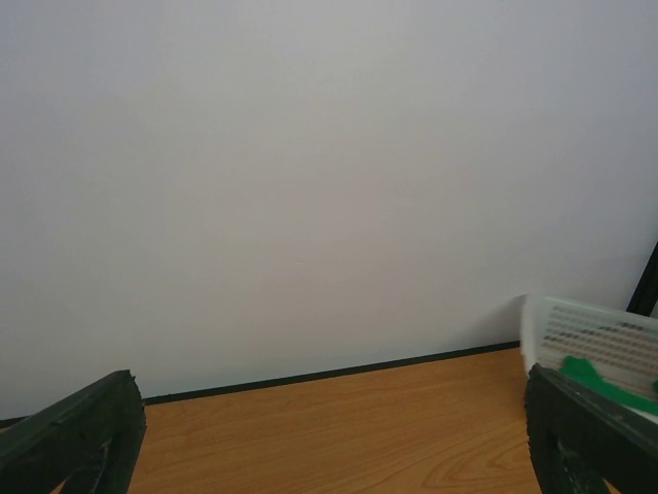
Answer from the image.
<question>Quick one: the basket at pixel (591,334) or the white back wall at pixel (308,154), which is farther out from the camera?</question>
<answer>Probably the basket.</answer>
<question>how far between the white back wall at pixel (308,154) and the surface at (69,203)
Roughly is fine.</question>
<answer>28 cm</answer>
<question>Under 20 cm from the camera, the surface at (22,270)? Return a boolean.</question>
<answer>false</answer>
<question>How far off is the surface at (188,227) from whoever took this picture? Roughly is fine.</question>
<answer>It's roughly 50 cm from the lens.</answer>
